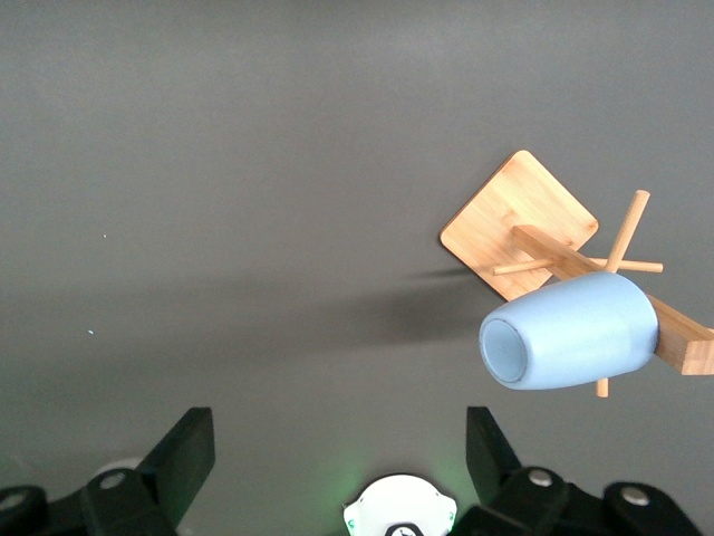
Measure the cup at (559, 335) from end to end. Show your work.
Physical size ≈ 12.5 cm
Endpoints: (482, 356), (654, 310)
Size in pixels = √((654 − 482)² + (356 − 310)²) = 178 px
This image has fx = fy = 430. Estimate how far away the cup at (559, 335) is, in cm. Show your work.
Distance = focal length × physical size ÷ size in pixels = 430 × 12.5 ÷ 178 = 30.2 cm
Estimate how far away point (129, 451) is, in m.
0.689
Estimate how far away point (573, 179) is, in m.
0.570
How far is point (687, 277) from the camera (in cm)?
61.7
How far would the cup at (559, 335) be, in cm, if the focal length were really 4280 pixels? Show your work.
Distance = focal length × physical size ÷ size in pixels = 4280 × 12.5 ÷ 178 = 300.6 cm
